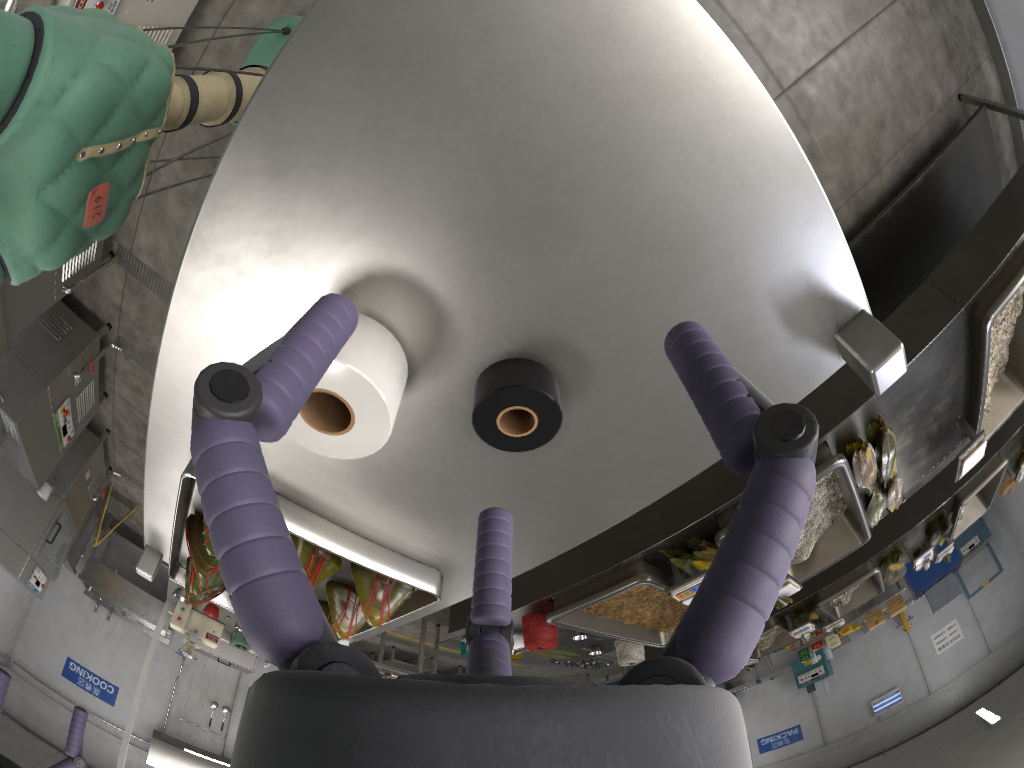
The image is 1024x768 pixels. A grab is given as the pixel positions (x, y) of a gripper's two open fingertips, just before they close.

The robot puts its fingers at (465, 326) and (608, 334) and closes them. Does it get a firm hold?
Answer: No

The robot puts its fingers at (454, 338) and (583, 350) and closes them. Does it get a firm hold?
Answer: No

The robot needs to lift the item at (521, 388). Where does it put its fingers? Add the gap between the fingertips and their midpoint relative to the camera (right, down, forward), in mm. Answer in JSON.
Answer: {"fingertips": [[458, 399], [573, 395]], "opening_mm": 75, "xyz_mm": [3, 9, 271]}

